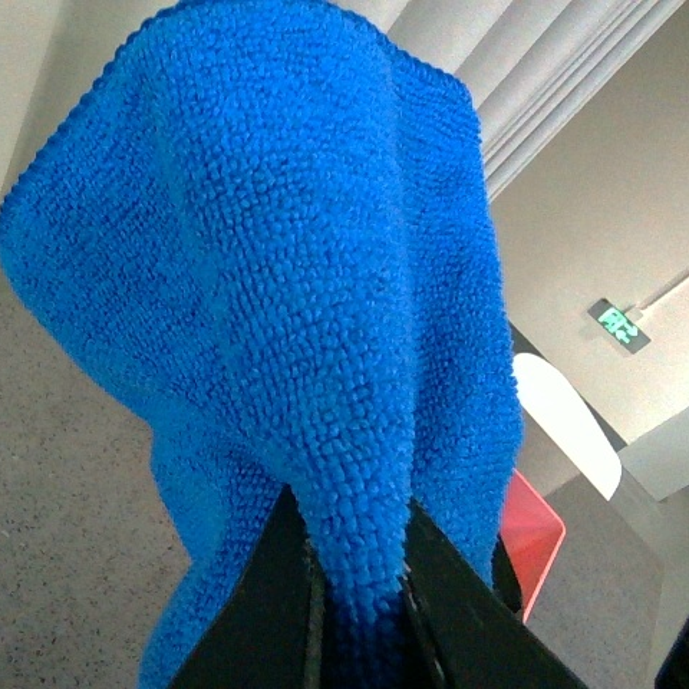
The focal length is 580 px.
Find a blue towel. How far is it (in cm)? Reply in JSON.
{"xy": [250, 237], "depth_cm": 8.6}
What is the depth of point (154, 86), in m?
0.095
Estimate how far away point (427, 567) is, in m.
0.069
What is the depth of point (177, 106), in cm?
9.2
